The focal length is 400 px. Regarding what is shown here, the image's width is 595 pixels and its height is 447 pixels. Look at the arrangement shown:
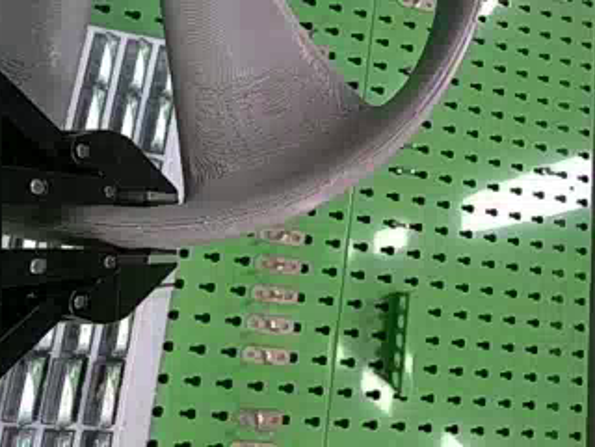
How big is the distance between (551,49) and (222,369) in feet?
2.940

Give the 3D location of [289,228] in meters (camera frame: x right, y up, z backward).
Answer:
(-0.013, -0.008, -0.699)

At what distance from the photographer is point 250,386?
666 mm

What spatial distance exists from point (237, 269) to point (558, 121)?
0.699m

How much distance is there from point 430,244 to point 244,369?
15.24 inches

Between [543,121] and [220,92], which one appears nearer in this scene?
[220,92]

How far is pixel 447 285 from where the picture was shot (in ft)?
2.317

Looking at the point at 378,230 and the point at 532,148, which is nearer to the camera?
the point at 378,230

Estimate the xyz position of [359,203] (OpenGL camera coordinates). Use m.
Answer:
(0.112, 0.035, -0.714)

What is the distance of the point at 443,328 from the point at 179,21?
681mm

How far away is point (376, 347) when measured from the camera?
0.683 m

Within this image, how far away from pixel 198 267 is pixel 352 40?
0.503 m

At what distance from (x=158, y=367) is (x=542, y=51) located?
941mm

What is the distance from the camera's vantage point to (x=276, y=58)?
0.153 metres

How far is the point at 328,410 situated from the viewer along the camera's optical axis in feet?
2.173

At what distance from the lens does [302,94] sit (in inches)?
6.16

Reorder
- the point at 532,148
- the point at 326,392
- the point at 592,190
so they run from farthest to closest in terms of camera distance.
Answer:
the point at 592,190
the point at 532,148
the point at 326,392

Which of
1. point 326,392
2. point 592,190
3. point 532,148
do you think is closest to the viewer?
point 326,392

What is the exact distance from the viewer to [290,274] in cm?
68.8

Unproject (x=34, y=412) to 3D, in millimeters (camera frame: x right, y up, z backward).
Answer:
(-300, -217, -487)

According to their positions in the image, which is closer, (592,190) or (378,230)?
(378,230)

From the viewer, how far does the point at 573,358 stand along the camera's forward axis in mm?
705

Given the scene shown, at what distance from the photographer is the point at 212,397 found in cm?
65.3
